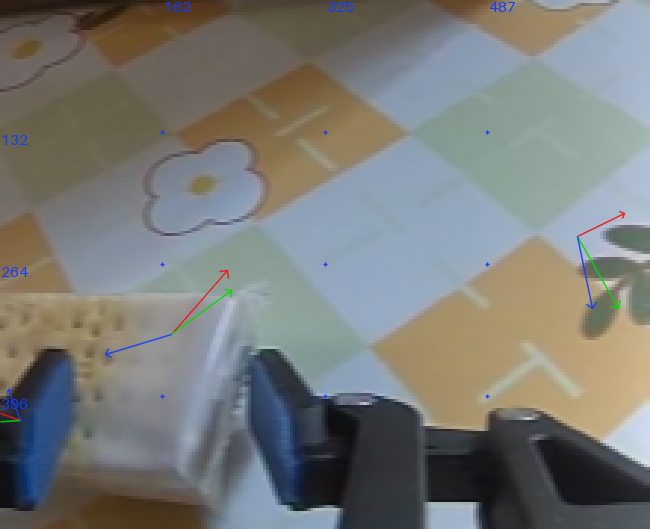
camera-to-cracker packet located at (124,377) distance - 0.162 meters
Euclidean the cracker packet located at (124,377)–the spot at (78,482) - 0.026 meters
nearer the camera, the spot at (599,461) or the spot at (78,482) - the spot at (599,461)
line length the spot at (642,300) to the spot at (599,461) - 0.105 meters
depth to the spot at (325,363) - 0.182 meters
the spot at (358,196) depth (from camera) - 0.215 meters
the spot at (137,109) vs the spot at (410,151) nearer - the spot at (410,151)
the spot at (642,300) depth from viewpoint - 0.176 meters
